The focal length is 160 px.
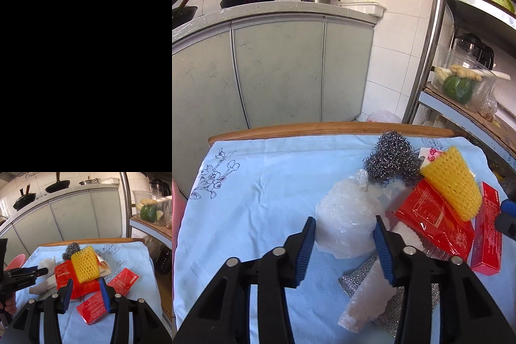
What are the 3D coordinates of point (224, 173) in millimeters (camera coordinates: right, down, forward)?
(-156, 0, 173)

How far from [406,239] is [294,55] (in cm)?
70.0

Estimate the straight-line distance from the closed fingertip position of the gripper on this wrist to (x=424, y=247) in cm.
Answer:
8.3

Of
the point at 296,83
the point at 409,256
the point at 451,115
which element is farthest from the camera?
the point at 296,83

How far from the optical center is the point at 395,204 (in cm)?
17.5

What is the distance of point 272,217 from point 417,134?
26.4 cm

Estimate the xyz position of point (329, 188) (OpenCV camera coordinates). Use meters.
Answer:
(-0.016, 0.018, 0.180)

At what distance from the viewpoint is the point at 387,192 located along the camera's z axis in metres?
0.18

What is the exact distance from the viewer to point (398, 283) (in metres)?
0.06

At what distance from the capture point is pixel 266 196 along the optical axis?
16.3cm

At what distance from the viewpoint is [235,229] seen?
132 millimetres

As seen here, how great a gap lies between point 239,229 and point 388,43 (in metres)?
1.04

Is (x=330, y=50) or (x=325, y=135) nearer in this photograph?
(x=325, y=135)

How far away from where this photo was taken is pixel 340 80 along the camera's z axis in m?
0.80

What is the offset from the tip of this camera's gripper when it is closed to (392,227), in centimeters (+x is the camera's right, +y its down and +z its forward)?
(4.8, 1.4, 2.4)

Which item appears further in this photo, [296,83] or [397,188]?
[296,83]

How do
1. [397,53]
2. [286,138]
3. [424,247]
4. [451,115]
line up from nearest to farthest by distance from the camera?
[424,247] → [286,138] → [451,115] → [397,53]

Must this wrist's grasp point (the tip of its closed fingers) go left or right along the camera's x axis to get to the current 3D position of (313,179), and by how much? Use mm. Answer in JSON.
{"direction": "left", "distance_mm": 36}

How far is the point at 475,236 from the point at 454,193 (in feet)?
0.26

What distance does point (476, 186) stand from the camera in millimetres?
143

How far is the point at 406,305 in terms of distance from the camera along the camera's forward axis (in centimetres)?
4.2

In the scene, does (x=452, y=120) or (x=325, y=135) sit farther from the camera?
(x=452, y=120)

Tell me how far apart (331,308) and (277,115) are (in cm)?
71.3

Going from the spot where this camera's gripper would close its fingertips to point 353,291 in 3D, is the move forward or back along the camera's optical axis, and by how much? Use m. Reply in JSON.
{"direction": "back", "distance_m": 0.020}

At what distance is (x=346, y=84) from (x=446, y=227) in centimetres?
92.2

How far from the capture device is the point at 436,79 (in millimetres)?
394

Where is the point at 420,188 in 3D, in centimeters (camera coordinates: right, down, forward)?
(7.5, 1.6, 14.6)
